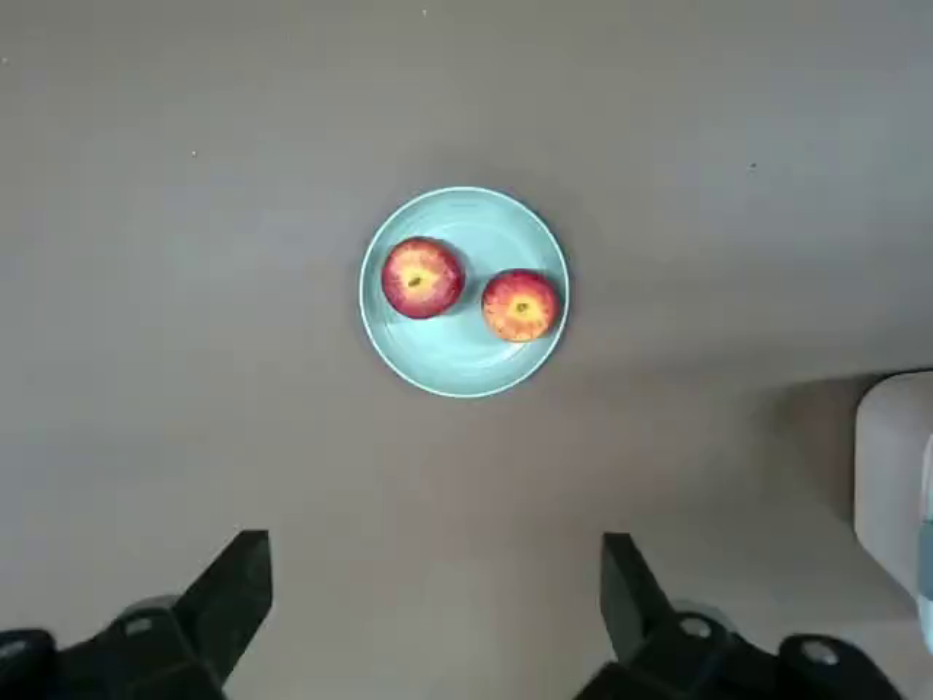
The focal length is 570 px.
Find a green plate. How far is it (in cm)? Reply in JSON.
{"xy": [448, 353], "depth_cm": 56.4}
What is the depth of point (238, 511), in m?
0.616
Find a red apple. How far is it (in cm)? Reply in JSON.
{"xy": [423, 276], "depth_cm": 49.1}
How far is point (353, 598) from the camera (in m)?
0.628
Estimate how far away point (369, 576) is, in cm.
62.2
